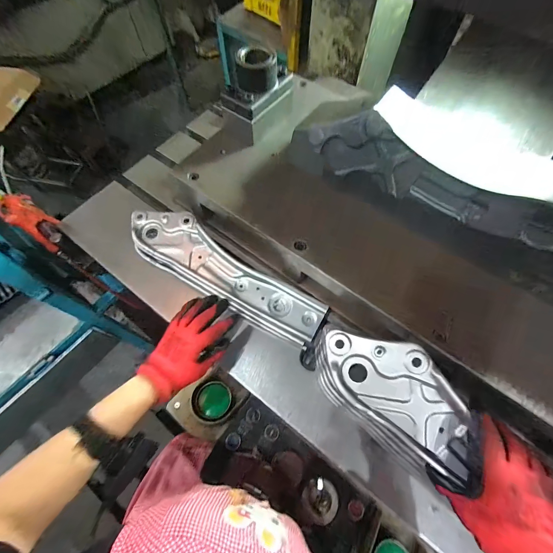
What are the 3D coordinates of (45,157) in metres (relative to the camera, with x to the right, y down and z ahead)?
(-1.440, -0.741, 1.787)

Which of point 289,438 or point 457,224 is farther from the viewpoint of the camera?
point 289,438

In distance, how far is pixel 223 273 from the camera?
0.55 m

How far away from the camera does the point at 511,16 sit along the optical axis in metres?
0.79

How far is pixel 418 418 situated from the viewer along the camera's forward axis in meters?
0.36

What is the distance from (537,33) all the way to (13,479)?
140.3 cm

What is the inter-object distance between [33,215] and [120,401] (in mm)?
542

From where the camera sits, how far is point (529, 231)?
367mm

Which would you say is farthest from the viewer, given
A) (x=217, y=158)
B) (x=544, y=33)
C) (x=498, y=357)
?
(x=544, y=33)

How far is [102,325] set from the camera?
866mm

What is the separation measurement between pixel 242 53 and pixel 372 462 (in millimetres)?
711

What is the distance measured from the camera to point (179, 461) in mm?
458

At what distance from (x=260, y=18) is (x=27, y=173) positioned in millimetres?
1611

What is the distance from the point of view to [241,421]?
0.58 meters

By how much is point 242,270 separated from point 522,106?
101.2 cm

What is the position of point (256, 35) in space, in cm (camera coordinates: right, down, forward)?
(-9.3, -111.1, 132.0)

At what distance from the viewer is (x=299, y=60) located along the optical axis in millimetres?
1082

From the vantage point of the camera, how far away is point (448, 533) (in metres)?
0.41

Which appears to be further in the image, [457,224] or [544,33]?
[544,33]

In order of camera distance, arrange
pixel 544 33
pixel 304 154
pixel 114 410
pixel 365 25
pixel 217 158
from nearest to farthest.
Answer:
pixel 114 410 < pixel 304 154 < pixel 217 158 < pixel 365 25 < pixel 544 33

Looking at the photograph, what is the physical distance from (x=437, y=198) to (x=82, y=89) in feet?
7.56

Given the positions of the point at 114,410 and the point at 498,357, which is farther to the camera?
the point at 498,357

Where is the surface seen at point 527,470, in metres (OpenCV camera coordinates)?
(0.260, 0.202, 0.290)
